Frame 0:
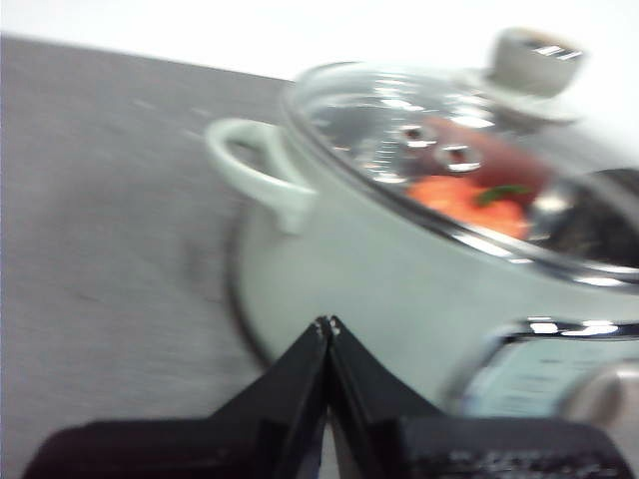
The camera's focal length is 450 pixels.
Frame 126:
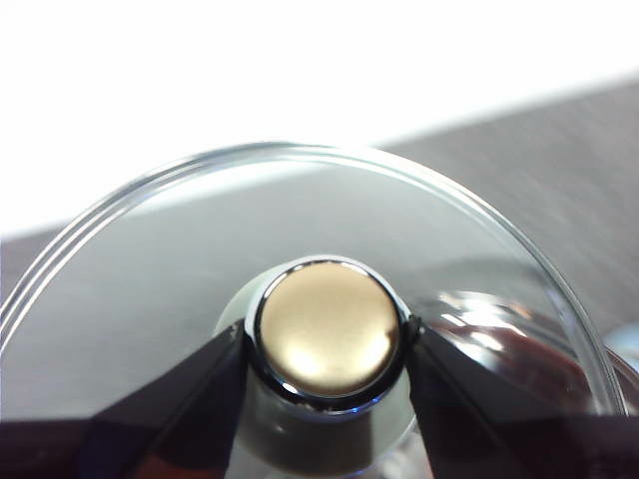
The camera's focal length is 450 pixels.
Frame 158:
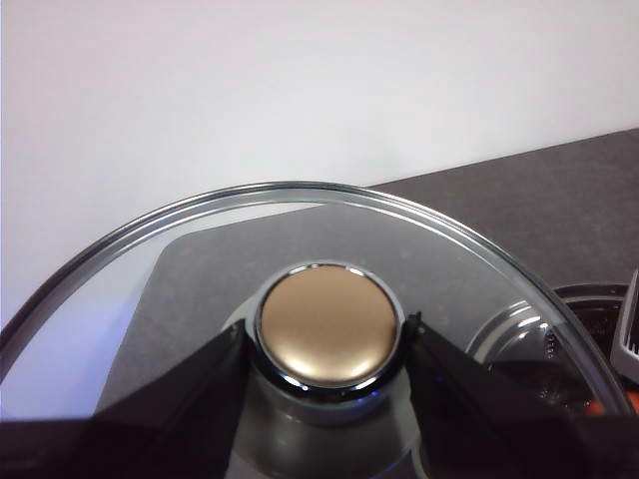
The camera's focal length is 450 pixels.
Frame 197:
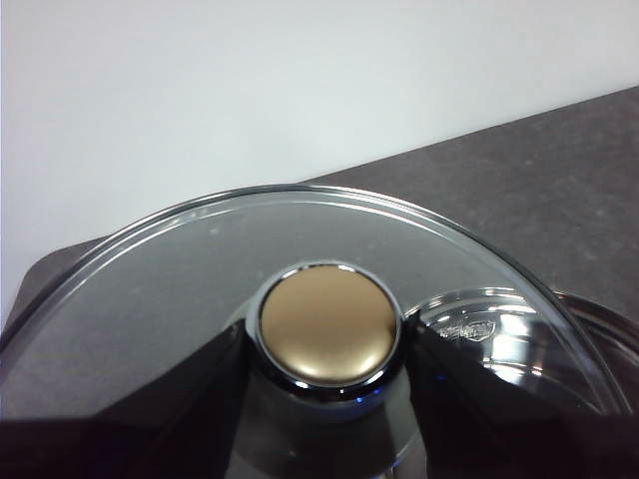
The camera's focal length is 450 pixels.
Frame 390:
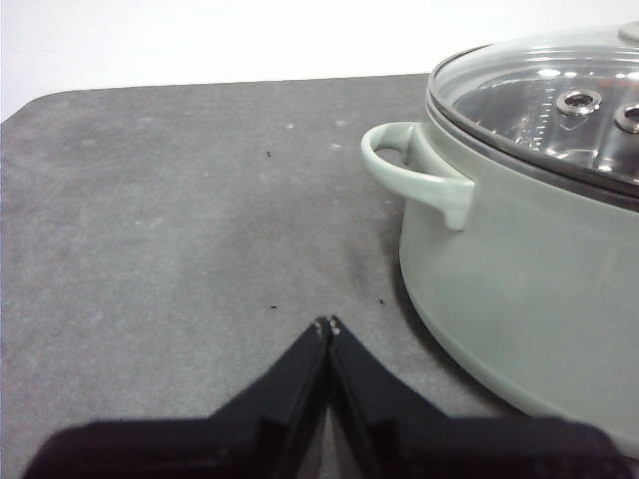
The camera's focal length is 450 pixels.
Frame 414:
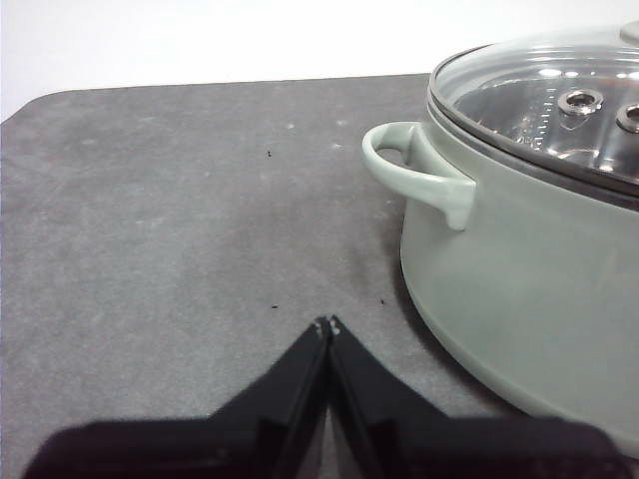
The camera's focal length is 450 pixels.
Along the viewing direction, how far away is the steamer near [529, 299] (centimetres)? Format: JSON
{"result_cm": 18.4}
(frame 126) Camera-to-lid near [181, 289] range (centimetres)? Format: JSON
{"result_cm": 60.9}
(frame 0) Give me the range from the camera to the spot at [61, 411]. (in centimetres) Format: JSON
{"result_cm": 20.9}
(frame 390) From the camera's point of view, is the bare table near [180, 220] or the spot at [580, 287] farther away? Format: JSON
{"result": "bare table near [180, 220]"}
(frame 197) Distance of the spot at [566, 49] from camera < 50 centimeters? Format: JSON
{"result": false}
